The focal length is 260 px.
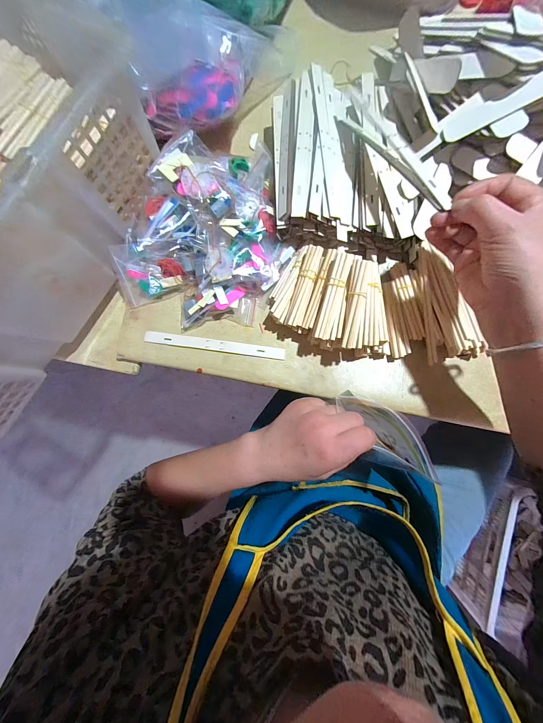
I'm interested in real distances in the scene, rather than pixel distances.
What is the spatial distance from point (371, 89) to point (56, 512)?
167.2 cm

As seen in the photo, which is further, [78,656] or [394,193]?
[394,193]

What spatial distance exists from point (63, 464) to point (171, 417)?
1.630ft

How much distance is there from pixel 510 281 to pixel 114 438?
1295 mm

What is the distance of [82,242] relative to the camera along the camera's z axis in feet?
1.002

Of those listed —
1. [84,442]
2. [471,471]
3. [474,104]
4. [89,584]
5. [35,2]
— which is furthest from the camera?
[84,442]

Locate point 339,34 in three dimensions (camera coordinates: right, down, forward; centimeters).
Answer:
(10.7, -51.0, 40.8)

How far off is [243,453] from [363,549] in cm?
16.0

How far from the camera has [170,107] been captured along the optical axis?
0.352 metres

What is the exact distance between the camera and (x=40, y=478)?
1107 mm

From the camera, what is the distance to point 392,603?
20.8cm

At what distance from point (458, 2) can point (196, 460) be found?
2.563 ft

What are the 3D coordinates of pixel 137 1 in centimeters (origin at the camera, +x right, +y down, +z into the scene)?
(-16.5, -44.3, 32.2)

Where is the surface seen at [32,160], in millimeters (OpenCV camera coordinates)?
(-194, -163, 212)

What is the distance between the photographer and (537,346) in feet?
0.735

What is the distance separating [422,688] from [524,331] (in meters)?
0.269

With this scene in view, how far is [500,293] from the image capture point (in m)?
0.235

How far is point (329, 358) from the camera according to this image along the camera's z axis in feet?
1.169

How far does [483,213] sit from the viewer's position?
8.89 inches

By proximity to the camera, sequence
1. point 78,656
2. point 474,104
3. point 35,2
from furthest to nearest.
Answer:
point 474,104, point 35,2, point 78,656

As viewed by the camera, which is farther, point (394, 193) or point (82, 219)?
point (394, 193)

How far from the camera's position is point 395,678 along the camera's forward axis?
0.163m

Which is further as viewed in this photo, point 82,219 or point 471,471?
point 471,471
